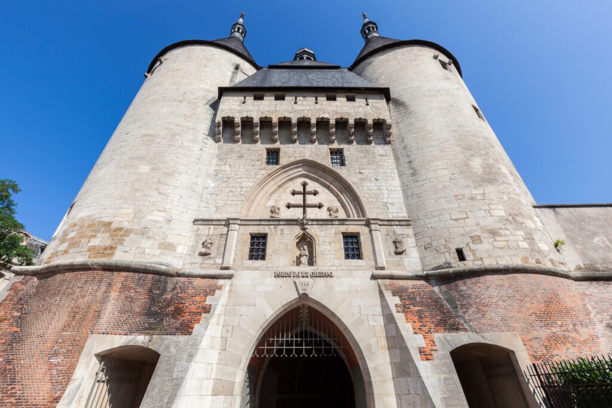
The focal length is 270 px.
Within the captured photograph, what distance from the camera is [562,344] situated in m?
6.94

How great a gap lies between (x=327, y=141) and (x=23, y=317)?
37.6 ft

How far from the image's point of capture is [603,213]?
33.1 ft

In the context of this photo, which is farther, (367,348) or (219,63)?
(219,63)

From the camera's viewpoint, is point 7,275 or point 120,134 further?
point 7,275

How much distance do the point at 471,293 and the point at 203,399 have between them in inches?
302

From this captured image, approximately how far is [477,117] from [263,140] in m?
9.80

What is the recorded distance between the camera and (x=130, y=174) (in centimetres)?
980

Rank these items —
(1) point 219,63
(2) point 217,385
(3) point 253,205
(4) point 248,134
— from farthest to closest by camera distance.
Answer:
1. (1) point 219,63
2. (4) point 248,134
3. (3) point 253,205
4. (2) point 217,385

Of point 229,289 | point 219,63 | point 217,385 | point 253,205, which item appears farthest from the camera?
point 219,63

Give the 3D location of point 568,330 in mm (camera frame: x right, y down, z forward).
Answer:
(6938, 3338, 7152)

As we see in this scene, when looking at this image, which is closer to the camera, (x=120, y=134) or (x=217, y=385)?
(x=217, y=385)

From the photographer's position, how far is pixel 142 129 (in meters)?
11.2

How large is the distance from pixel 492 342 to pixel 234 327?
22.6 feet

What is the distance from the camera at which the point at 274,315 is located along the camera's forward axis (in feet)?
25.9

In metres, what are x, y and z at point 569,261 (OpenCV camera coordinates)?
(8.77, 1.93, 8.98)

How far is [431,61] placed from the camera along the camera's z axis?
1470 centimetres

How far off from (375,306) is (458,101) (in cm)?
1030

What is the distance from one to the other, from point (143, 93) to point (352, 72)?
38.6 ft

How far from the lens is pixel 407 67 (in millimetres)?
14430

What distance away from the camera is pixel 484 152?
35.2 feet

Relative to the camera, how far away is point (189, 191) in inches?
400

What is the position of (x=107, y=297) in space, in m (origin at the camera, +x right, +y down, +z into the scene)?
(-5.39, 2.53, 7.34)
